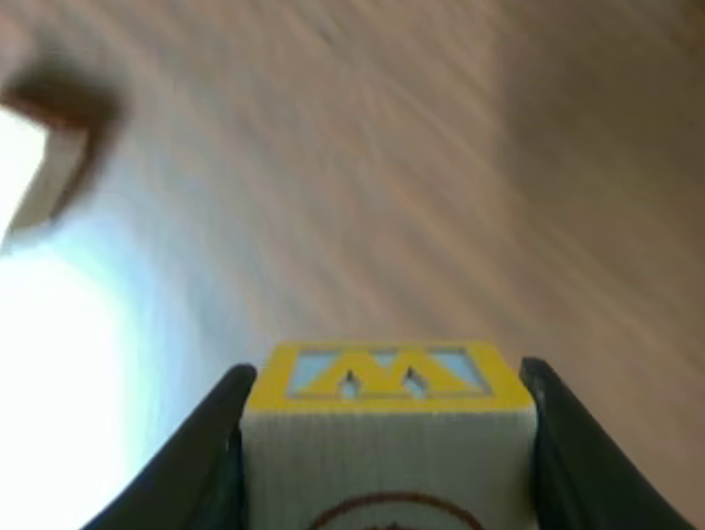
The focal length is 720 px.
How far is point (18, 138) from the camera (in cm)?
17.4
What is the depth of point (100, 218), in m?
0.206
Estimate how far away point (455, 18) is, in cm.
21.0
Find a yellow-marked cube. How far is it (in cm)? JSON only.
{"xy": [389, 426], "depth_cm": 7.4}
